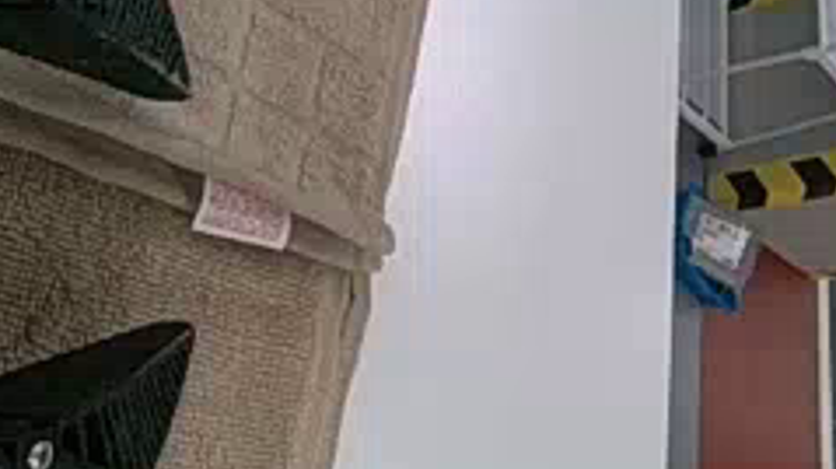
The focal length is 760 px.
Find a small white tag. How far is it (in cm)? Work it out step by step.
Position in the image: (236, 218)
Endpoints: (203, 203), (287, 229)
Apparent span = sqrt((287 - 203)^2 + (229 - 203)^2) = 88 px
True span ≈ 2.7 cm
Depth = focal length * true span / apparent span = 760 * 2.7 / 88 = 23.3 cm
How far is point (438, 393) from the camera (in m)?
0.295
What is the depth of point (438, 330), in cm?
30.1
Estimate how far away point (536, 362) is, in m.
0.336
